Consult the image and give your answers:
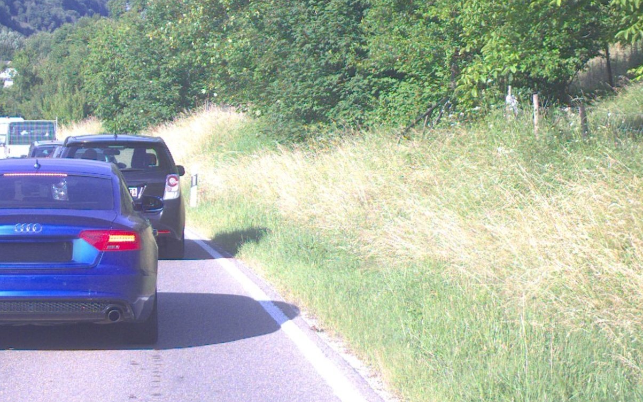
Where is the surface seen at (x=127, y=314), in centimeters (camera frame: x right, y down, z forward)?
(-136, 79, 1280)

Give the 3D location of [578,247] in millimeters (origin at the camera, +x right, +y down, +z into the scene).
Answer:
(1987, 360, 14237)

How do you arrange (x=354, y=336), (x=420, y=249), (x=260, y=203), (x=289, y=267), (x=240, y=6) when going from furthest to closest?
(x=240, y=6)
(x=260, y=203)
(x=289, y=267)
(x=420, y=249)
(x=354, y=336)

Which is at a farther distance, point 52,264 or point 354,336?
point 354,336

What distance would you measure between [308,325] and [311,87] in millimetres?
32528

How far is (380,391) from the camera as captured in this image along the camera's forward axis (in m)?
11.5

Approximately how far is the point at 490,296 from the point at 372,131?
31156mm

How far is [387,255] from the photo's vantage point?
2175cm

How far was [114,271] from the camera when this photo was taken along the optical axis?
12.6 meters

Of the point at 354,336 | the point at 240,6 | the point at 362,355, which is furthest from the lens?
the point at 240,6

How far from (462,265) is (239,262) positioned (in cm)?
622

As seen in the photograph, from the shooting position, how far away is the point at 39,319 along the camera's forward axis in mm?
12434

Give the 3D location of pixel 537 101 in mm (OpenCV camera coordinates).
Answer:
(3954, -1808, 33571)

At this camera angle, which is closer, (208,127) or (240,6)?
(240,6)

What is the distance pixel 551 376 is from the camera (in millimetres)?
10507

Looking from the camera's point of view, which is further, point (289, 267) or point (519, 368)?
point (289, 267)

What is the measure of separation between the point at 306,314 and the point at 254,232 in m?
11.1

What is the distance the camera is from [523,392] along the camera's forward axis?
1036 centimetres

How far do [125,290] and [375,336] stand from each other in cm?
205

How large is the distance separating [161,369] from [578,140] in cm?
1562

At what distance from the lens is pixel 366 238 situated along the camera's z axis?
80.4 feet

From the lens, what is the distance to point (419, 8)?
34551 millimetres

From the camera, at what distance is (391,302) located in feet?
53.1
